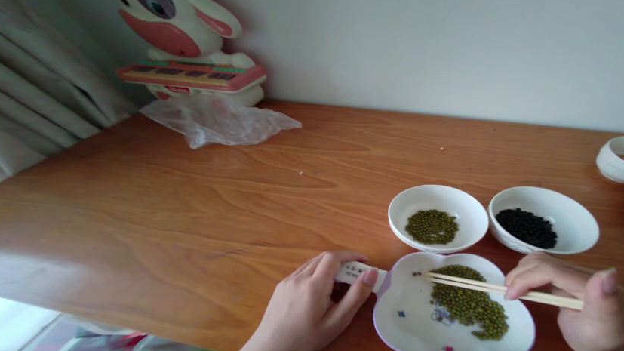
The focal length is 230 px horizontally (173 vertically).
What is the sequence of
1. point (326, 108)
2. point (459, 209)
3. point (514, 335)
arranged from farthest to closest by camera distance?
point (326, 108) > point (459, 209) > point (514, 335)

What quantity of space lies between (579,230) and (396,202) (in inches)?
8.70

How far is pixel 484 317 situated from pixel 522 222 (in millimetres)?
161

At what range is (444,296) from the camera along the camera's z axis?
0.21m

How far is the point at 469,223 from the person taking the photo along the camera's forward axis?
245mm

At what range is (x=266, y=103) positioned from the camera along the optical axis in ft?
2.20

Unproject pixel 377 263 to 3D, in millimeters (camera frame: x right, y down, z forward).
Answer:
(79, 145, 267)

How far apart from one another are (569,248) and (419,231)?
0.564ft

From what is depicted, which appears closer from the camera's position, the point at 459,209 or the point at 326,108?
the point at 459,209

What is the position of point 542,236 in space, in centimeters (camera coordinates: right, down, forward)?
(28.5, 10.0, 21.7)

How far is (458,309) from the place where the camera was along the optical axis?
0.632ft

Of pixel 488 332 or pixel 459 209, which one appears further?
pixel 459 209

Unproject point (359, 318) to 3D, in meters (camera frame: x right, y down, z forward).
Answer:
(0.046, 0.198, 0.219)

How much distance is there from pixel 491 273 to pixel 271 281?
0.25 m

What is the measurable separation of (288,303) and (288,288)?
19 mm

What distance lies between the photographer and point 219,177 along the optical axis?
0.46 metres

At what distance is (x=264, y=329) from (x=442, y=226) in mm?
240

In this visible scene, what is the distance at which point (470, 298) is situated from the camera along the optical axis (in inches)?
7.71

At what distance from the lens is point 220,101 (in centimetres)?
56.3

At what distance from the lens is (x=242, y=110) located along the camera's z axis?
53.7 cm

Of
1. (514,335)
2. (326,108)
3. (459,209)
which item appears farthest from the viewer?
(326,108)

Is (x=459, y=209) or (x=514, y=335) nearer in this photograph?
(x=514, y=335)

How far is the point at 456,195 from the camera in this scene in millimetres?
260
